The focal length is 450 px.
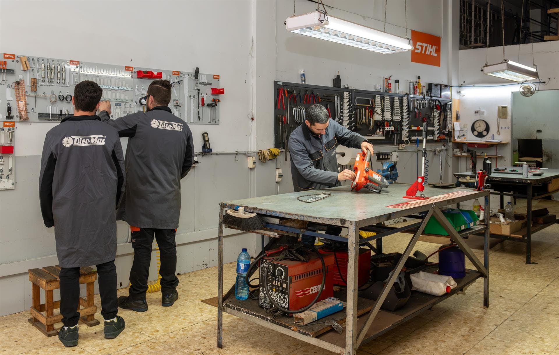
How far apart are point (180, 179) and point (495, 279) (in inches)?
112

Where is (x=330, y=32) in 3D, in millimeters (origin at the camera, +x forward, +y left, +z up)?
(3312, -371, 1060)

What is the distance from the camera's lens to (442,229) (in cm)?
305

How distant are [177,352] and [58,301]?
1062 mm

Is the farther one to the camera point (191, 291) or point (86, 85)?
point (191, 291)

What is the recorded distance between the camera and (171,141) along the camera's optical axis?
323cm

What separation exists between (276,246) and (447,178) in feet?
18.2

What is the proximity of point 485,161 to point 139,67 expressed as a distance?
3418mm

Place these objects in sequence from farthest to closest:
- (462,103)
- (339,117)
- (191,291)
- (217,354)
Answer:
(462,103) > (339,117) > (191,291) > (217,354)

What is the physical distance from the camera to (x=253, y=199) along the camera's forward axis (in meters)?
2.86

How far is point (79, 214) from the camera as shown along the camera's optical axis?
2607mm

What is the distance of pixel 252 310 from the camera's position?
8.33 feet

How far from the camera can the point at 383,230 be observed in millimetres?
2914

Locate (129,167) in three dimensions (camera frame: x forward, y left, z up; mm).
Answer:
(3199, 1057, 72)

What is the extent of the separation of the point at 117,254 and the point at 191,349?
4.34 feet

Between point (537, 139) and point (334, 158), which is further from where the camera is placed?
point (537, 139)

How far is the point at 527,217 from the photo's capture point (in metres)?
4.54

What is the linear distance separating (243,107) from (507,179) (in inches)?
108

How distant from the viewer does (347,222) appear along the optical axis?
2.10 m

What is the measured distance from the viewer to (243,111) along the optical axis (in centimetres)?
457

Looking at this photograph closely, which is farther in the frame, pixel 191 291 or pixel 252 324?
pixel 191 291

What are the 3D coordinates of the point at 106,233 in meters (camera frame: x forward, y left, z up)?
(2.70, 1.03, -0.33)

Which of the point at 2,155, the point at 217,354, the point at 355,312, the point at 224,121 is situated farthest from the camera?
the point at 224,121
